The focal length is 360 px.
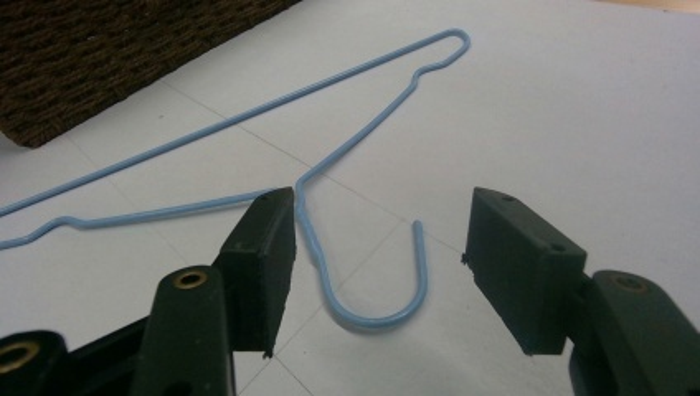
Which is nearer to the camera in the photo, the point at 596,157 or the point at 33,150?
the point at 596,157

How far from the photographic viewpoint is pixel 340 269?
0.179 meters

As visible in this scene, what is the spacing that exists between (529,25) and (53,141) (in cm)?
41.3

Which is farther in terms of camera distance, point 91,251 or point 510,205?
point 91,251

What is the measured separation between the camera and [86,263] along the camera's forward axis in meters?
0.206

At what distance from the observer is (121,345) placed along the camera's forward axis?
0.062 m

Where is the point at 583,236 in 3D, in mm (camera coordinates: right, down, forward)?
(113, 19, 172)

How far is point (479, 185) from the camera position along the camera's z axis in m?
0.202

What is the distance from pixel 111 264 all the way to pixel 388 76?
231mm

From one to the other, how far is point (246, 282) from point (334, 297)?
0.103 metres

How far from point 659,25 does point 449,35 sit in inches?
6.27

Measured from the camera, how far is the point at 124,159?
0.265 meters

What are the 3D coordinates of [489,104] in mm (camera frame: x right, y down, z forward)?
(97, -64, 248)

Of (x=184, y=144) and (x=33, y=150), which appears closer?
(x=184, y=144)

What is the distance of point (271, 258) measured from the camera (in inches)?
2.95

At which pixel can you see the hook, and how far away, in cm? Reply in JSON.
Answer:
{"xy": [364, 320], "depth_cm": 15.9}

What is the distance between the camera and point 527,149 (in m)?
0.215

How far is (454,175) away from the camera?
0.687 ft
